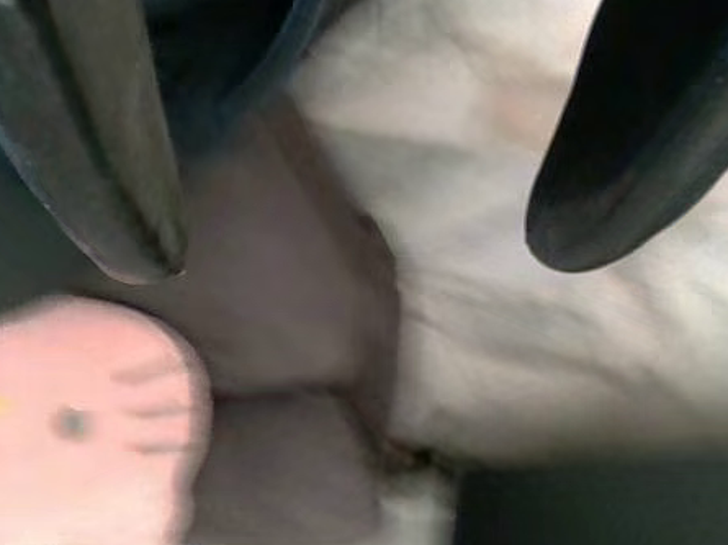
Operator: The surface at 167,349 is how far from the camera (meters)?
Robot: 0.673 m
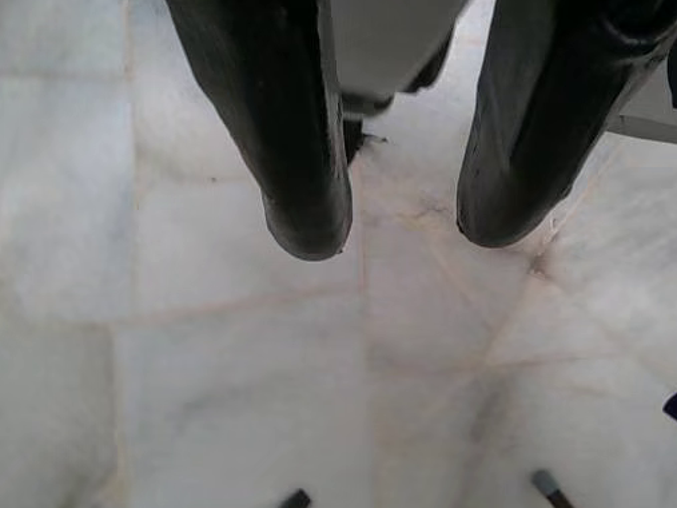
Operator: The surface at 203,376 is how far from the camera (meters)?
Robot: 0.619 m
